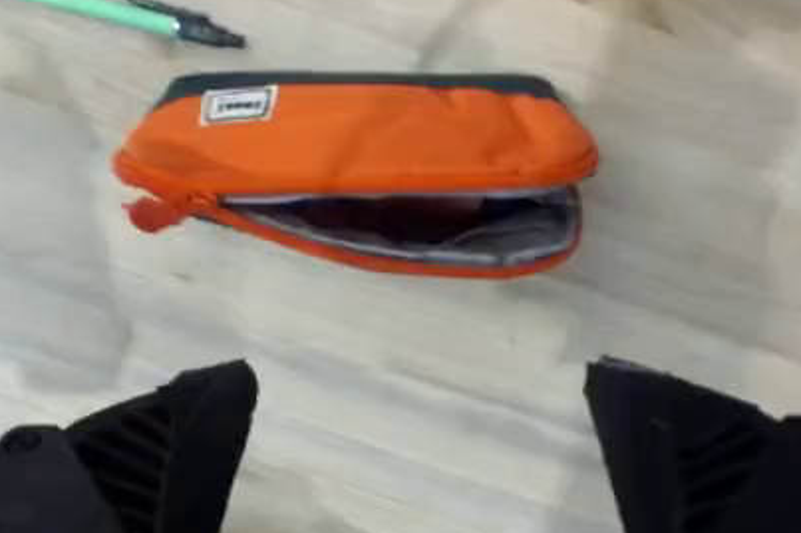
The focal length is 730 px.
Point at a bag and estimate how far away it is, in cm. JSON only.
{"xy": [366, 156], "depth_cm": 30.9}
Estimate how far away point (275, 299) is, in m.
0.439
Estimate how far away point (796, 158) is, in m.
0.373
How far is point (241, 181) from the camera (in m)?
0.313
